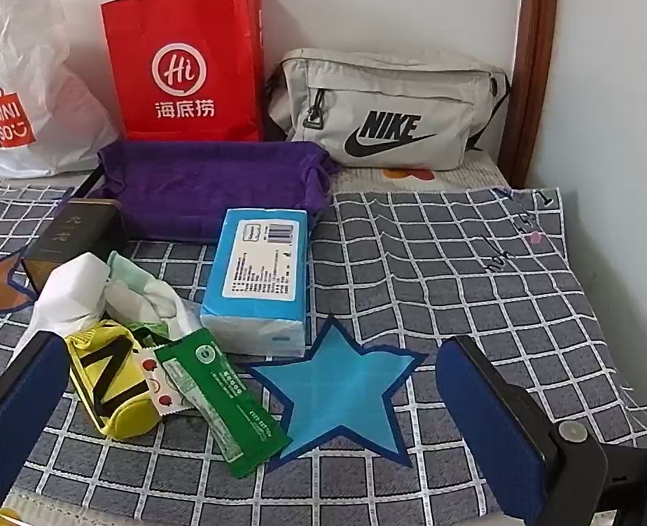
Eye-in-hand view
[request] From where this photo was taken, how far away is the point at column 64, row 201, in centimetres? Tell me briefly.
[reply] It's 55.1 cm away.
[request] I want to know how far the point at column 573, row 180 is from the point at column 43, row 447. Measure in centimetres. Tell me briefly.
[reply] roughly 80.7 cm
[request] From the camera, how far is the point at column 550, row 202, in centimetres? Tell me briefly.
[reply] Its depth is about 61.7 cm.
[request] Need depth of the point at column 43, row 447 from the camera. Measure in centimetres. Tell me briefly.
[reply] Somewhere near 28.8 cm.
[request] Guess how far the point at column 573, row 180 is from the lens. Measure in centimetres. Tell me briefly.
[reply] About 64.1 cm.
[request] depth from camera for the point at column 63, row 34
Measure in centimetres. Tell me briefly.
[reply] Its depth is about 49.7 cm.
[request] Depth estimate for the point at column 385, row 4, please. Measure in centimetres. Tell me briefly.
[reply] I'd say 64.2 cm.
